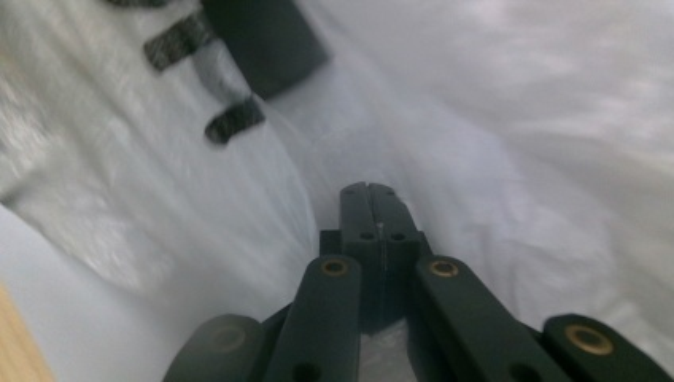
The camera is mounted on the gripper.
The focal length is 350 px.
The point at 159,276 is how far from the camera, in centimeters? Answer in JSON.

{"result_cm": 11.5}

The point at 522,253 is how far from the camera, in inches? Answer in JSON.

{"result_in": 5.5}

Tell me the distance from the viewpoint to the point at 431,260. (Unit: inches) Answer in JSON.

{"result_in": 2.9}

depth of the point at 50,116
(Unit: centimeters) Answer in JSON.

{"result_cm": 10.9}

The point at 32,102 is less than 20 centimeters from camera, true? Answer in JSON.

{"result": true}

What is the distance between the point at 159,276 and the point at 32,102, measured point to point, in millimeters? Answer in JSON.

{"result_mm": 67}

